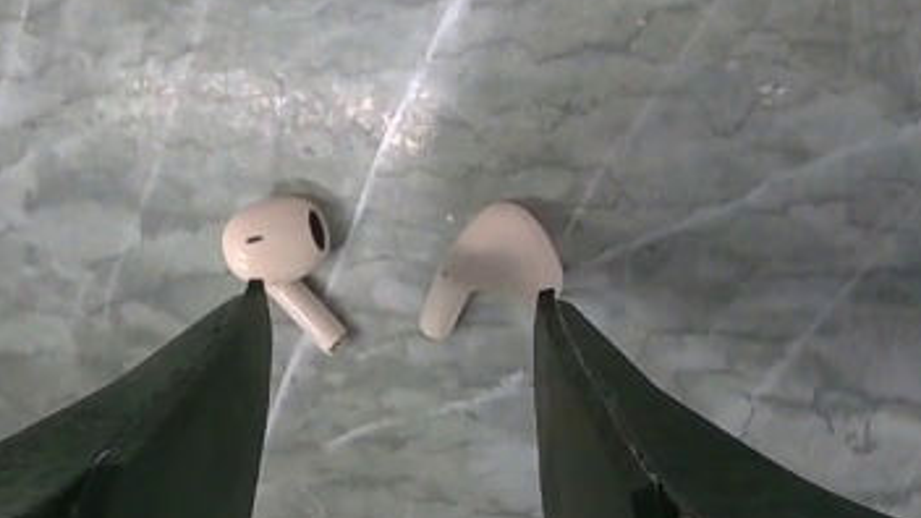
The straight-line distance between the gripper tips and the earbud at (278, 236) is 38 millimetres.
